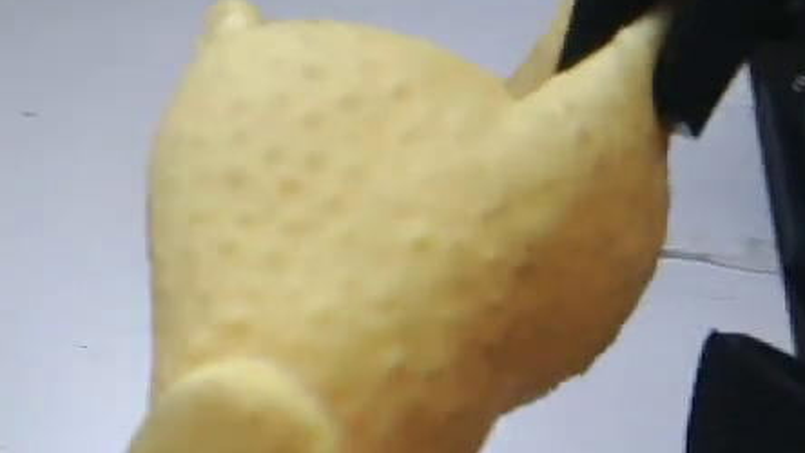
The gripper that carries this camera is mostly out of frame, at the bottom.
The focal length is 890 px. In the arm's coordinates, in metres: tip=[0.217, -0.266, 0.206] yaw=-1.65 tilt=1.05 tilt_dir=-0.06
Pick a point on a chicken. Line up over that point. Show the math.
Chicken: pixel (388, 258)
Going straight down, the gripper lands at: (342, 434)
Offset right in the image ~ 0.006 m
Offset up in the image ~ 0.009 m
Image right, in the arm's axes = (cos(yaw), sin(yaw)) = (cos(-1.65), sin(-1.65)) = (-0.079, -0.997)
Image up, in the arm's axes = (-sin(yaw), cos(yaw)) = (0.997, -0.079)
Move = offset right * image right + offset up * image up = 0.006 * (-0.079, -0.997) + 0.009 * (0.997, -0.079) = (0.008, -0.007) m
New position = tip + move = (0.217, -0.266) + (0.008, -0.007) = (0.225, -0.273) m
Distance to move = sqrt(0.008**2 + (-0.007)**2) = 0.011 m
Lined up before the move (within 0.02 m)? 0.011 < 0.02, so yes
